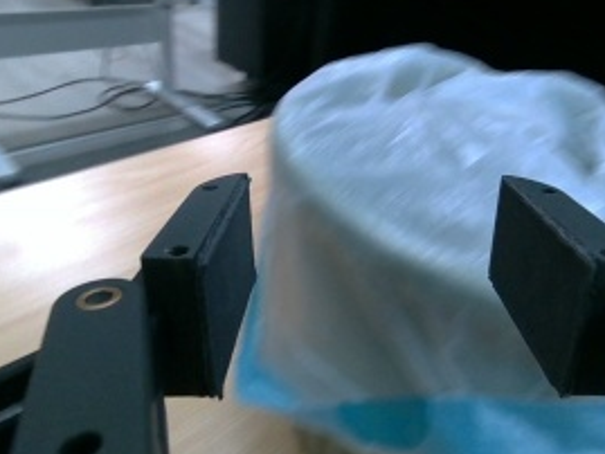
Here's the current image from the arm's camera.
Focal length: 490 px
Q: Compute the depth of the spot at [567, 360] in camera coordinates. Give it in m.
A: Close to 0.076 m.
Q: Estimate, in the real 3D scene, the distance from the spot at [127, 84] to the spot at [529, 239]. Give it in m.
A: roughly 2.377 m
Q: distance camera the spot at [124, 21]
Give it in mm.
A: Somewhere near 1877 mm.
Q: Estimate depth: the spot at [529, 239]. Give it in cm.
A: Somewhere near 8.9 cm.
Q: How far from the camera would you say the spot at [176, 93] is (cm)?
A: It's about 217.7 cm away.
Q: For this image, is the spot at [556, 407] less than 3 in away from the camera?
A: No
